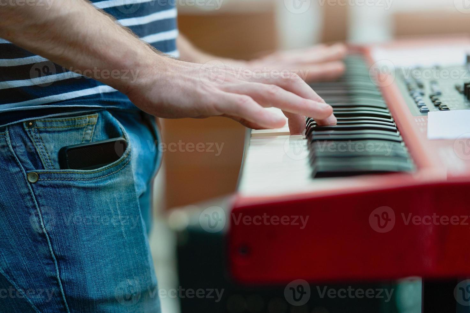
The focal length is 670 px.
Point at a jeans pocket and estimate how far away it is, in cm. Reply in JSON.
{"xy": [67, 136], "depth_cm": 69.9}
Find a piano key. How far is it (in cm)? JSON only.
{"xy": [358, 168], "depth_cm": 58.8}
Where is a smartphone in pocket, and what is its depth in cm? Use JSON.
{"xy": [91, 154], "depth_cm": 70.6}
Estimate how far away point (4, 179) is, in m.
0.673
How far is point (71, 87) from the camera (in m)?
0.712
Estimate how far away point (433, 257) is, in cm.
56.3
